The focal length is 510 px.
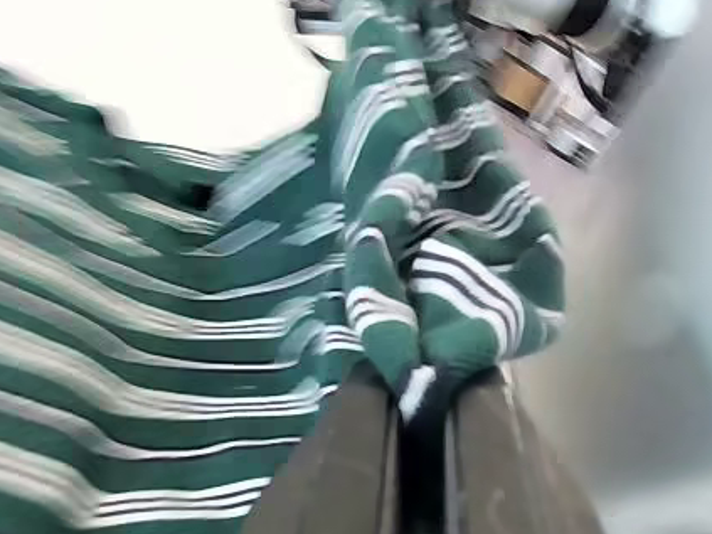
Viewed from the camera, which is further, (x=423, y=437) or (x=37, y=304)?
(x=37, y=304)

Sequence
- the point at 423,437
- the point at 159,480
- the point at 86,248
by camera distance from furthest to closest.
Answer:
the point at 86,248, the point at 159,480, the point at 423,437

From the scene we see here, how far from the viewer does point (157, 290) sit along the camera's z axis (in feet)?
0.663

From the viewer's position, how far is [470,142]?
119mm

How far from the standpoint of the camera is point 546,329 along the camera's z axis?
3.30 inches

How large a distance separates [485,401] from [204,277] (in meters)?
0.173

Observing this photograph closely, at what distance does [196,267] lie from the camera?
22.2 centimetres

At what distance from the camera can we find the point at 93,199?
0.221 metres

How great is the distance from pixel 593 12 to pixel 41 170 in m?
0.329

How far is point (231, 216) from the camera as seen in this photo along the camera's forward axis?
10.23 inches

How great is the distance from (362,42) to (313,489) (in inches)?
4.83

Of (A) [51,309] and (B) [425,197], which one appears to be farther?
(A) [51,309]

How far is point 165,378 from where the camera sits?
6.82 inches

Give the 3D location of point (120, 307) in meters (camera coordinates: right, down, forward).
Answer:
(-0.082, 0.015, 0.187)

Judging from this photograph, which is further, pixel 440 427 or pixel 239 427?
pixel 239 427

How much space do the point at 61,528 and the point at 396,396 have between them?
104mm

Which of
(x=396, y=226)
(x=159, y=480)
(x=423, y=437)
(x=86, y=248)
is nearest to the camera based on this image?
(x=423, y=437)

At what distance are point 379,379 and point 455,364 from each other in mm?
12

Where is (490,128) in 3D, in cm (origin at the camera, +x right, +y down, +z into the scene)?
(3.2, -3.2, 12.0)

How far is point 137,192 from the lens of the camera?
0.243 metres

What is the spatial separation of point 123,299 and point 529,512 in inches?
6.71

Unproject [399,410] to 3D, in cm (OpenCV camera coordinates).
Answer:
(0.6, 2.1, 7.2)

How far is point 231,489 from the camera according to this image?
146 millimetres
